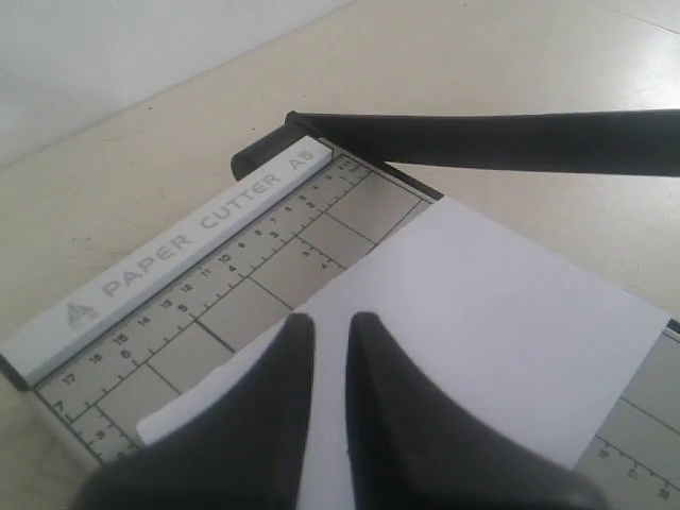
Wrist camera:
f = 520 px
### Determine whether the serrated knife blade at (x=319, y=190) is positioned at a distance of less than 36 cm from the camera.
I can't tell, because I don't see any serrated knife blade.

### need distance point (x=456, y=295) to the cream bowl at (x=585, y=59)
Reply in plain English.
I can't see the cream bowl here.

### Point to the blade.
(x=510, y=141)

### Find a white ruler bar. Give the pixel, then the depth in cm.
(x=182, y=260), 20.4 cm

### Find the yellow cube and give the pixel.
The camera can't see the yellow cube from here.

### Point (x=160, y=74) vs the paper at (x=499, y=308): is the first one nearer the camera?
no

